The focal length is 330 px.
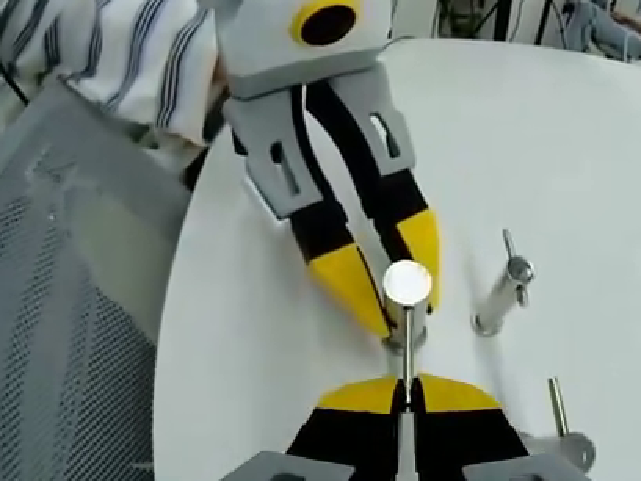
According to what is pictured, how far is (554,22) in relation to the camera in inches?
49.34

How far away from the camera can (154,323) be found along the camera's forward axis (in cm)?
22.8

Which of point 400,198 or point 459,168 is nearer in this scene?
point 400,198

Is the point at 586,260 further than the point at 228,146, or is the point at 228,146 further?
the point at 228,146

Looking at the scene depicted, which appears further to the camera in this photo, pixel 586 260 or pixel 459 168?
pixel 459 168

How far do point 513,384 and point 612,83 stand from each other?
46.1 cm

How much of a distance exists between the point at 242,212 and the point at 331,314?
109mm

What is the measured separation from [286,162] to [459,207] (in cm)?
13.4

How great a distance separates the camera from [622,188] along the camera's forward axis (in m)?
0.196

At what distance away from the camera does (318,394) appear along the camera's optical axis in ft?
0.537

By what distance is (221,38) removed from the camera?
11.6 cm

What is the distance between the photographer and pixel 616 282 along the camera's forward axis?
156 mm

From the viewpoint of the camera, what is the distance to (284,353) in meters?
0.181

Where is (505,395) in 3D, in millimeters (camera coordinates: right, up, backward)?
(92, -84, -141)

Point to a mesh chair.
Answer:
[22,320]

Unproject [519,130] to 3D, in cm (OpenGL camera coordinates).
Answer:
(18.0, 10.4, -25.4)

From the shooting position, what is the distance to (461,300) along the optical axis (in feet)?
0.584

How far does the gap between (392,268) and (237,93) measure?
102 mm
